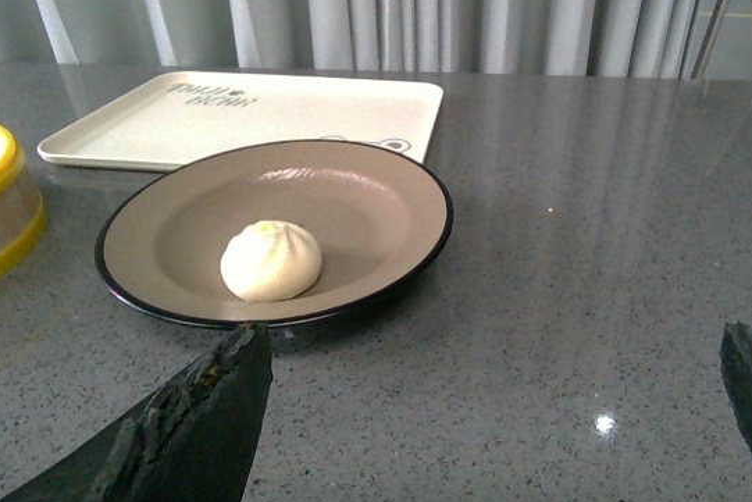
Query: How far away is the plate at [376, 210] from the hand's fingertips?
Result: 31.9 cm
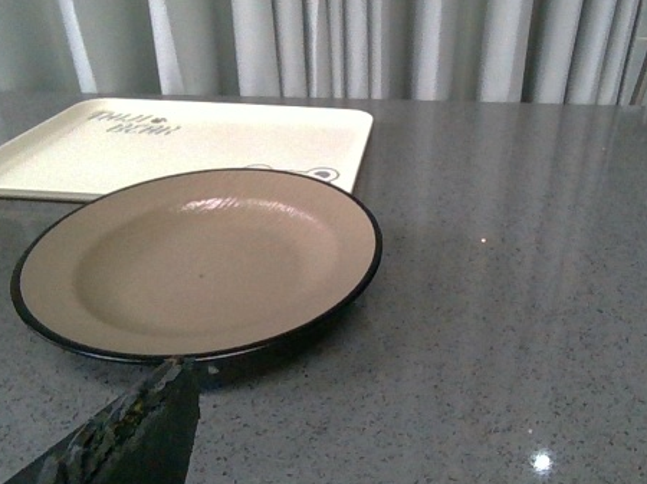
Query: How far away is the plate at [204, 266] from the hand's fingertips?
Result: 32.4 cm
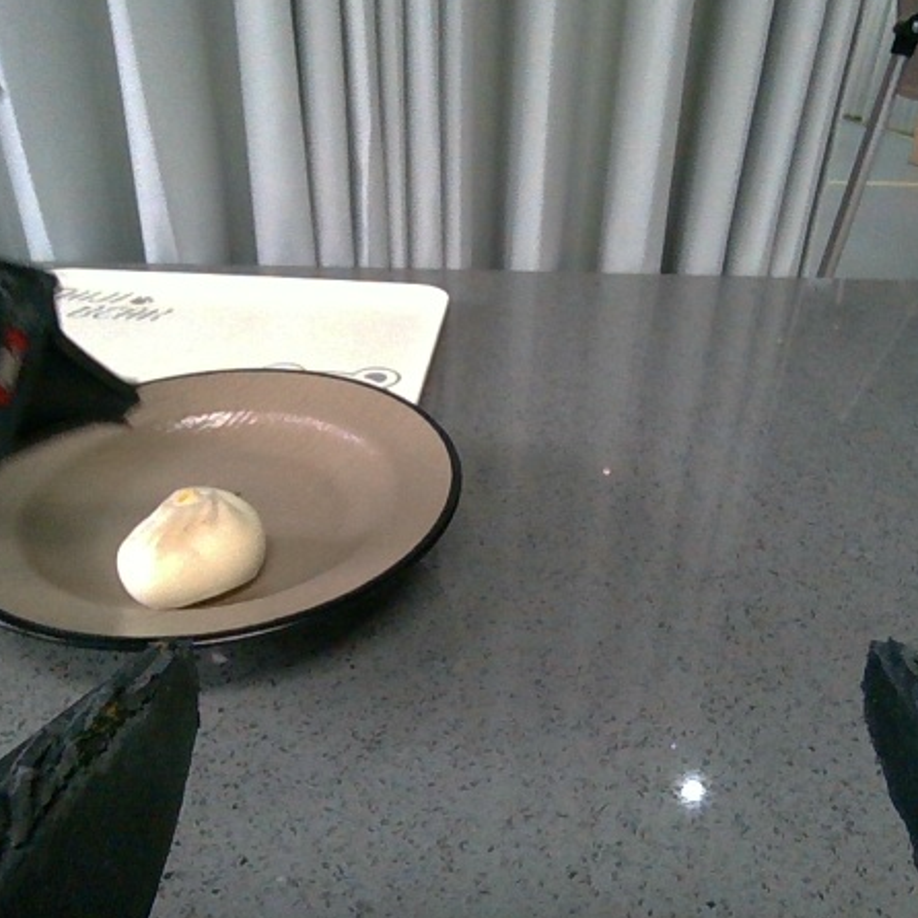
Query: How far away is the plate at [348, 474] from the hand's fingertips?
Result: 31.9 cm
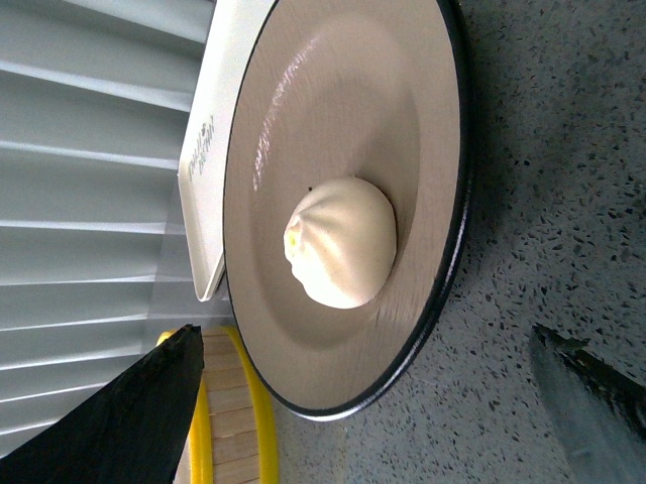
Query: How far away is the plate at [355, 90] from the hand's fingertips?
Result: 14.7 cm
